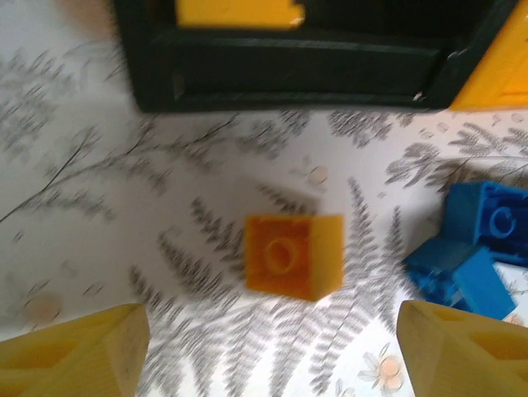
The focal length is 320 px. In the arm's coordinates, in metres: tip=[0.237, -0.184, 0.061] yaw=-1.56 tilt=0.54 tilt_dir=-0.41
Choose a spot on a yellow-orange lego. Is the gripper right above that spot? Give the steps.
Yellow-orange lego: pixel (293, 256)
Where the gripper would land: (250, 287)
Offset right in the picture ≈ 0.014 m
Offset up in the picture ≈ 0.014 m
Picture right, in the arm's axes = (cos(yaw), sin(yaw)) = (cos(-1.56), sin(-1.56)) = (0.011, -1.000)
Picture up, in the arm's axes = (-sin(yaw), cos(yaw)) = (1.000, 0.011)
Move = offset right × picture right + offset up × picture up = 0.014 × (0.011, -1.000) + 0.014 × (1.000, 0.011) = (0.014, -0.014) m
New position = tip + move = (0.237, -0.184) + (0.014, -0.014) = (0.251, -0.198) m
Distance to move = √(0.014² + (-0.014)²) = 0.01980 m
Lined up (within 0.02 m)? 0.01980 < 0.02, so yes
